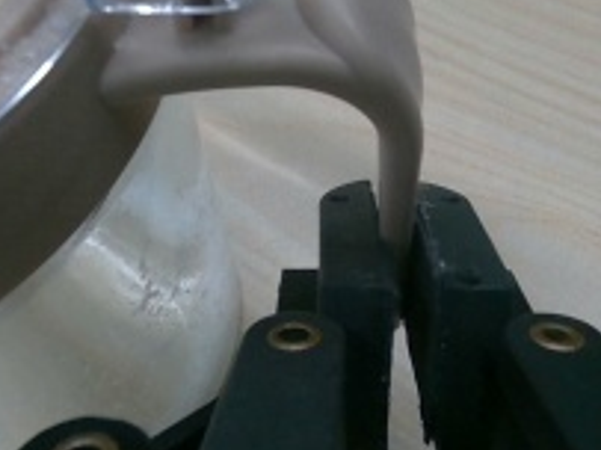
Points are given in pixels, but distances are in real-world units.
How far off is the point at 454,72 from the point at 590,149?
0.133 ft

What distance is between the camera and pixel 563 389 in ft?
0.202

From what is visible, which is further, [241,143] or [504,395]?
[241,143]

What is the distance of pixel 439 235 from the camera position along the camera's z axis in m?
0.086

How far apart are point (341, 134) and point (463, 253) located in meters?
0.083

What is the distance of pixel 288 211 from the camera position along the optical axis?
149 mm

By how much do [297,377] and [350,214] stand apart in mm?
35

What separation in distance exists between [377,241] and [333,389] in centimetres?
2.9

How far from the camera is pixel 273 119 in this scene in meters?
0.163

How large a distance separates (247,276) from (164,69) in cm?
7.1

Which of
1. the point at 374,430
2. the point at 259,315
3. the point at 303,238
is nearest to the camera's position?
the point at 374,430

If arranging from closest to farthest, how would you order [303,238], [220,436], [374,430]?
[220,436]
[374,430]
[303,238]

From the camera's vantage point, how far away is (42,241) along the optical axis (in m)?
0.067

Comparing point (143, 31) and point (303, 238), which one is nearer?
point (143, 31)

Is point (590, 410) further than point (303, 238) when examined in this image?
No

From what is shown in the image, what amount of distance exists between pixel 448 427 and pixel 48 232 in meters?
0.051

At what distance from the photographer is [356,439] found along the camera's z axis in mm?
79

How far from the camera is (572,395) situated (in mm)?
61

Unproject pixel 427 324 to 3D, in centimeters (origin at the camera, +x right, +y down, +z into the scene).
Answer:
(1.6, 1.2, 8.1)

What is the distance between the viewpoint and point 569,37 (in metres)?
0.175

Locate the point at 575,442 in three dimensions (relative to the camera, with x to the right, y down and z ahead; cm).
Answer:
(2.4, 1.9, 5.5)

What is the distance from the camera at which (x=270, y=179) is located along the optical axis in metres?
0.154

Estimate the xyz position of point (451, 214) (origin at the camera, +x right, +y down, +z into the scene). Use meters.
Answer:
(0.022, -0.002, 0.092)
